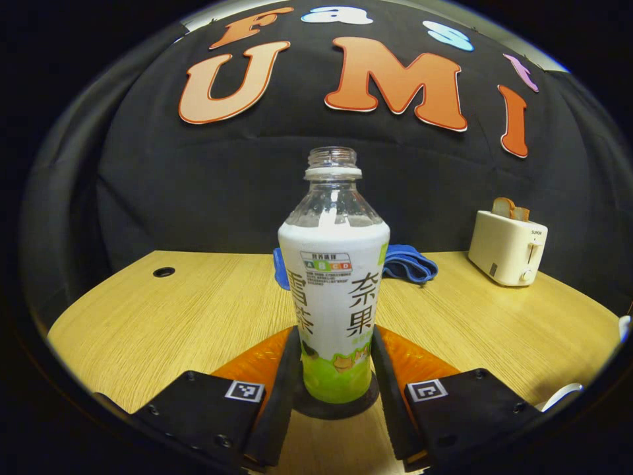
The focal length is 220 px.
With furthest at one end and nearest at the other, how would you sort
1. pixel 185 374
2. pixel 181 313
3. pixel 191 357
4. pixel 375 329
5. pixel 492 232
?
pixel 492 232 → pixel 181 313 → pixel 191 357 → pixel 375 329 → pixel 185 374

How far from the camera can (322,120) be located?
0.41 m

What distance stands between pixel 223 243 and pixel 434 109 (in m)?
0.69

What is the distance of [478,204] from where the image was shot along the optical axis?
48.8cm

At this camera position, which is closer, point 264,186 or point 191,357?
point 191,357

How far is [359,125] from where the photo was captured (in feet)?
1.36

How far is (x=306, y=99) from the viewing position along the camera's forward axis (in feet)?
1.30

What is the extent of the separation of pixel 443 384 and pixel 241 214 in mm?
516

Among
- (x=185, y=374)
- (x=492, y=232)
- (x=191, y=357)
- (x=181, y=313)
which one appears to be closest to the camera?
(x=185, y=374)

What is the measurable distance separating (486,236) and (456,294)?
223mm

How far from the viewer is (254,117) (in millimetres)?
412

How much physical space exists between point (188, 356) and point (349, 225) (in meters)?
0.26

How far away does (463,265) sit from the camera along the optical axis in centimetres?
45.7

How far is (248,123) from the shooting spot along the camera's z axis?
1.365 feet

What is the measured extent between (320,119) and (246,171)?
0.718ft

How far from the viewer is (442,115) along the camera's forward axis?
1.267 feet

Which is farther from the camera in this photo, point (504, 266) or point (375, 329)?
point (504, 266)

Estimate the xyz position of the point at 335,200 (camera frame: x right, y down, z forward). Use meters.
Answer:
(0.008, -0.019, 0.094)

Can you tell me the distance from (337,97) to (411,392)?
554 mm

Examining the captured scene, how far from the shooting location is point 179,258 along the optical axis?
487 millimetres

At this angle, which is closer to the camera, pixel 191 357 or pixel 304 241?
pixel 304 241

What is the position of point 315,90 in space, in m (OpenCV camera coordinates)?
(-0.011, -0.396, 0.387)

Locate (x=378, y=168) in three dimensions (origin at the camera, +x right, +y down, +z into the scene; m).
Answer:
(0.140, -0.182, 0.449)
